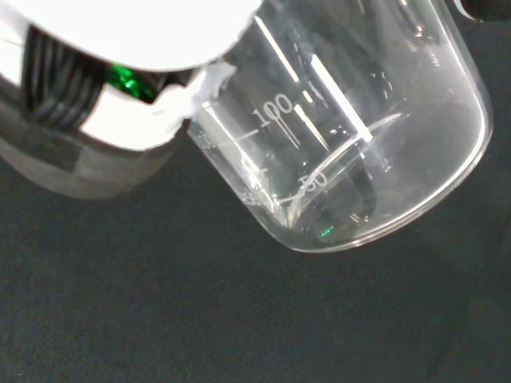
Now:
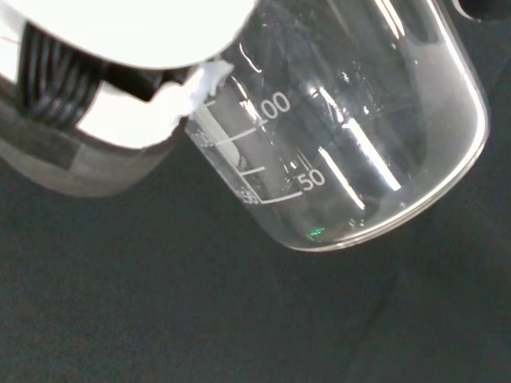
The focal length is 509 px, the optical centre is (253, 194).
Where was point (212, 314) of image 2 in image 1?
[258, 345]
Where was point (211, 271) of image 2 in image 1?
[255, 297]
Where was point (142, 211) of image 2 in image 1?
[179, 232]
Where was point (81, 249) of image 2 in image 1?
[116, 273]
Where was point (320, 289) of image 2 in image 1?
[379, 319]
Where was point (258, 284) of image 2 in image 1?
[307, 313]
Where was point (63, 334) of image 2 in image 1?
[97, 365]
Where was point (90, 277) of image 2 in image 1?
[126, 302]
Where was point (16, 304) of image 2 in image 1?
[48, 332]
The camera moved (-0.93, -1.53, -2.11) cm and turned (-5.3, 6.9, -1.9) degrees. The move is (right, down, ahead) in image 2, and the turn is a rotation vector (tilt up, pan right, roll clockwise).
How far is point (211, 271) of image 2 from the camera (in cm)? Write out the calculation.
In image 1: (255, 297)
Lens distortion: small
With the camera's turn undone = (255, 297) rotated by (5.3, -6.9, 1.9) degrees = (191, 248)
Shift in y = 248 - 271 = -23 px
Pixels from centre = 248 - 194 = 54 px
Depth = (focal length * move down - pixels from centre * move ahead) / shift = (509 * (-1.53) - 54 * (-2.11)) / (-23) = (-778.77 - (-113.94)) / (-23) = -664.83 / (-23) = 28.9 cm
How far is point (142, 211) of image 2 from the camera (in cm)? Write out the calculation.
In image 1: (179, 232)
Lens distortion: small
With the camera's turn undone = (179, 232) rotated by (5.3, -6.9, 1.9) degrees = (115, 182)
Shift in y = 182 - 211 = -29 px
Pixels from centre = 182 - 194 = -12 px
Depth = (focal length * move down - pixels from centre * move ahead) / shift = (509 * (-1.53) - (-12) * (-2.11)) / (-29) = (-778.77 - 25.32) / (-29) = -804.09 / (-29) = 27.7 cm
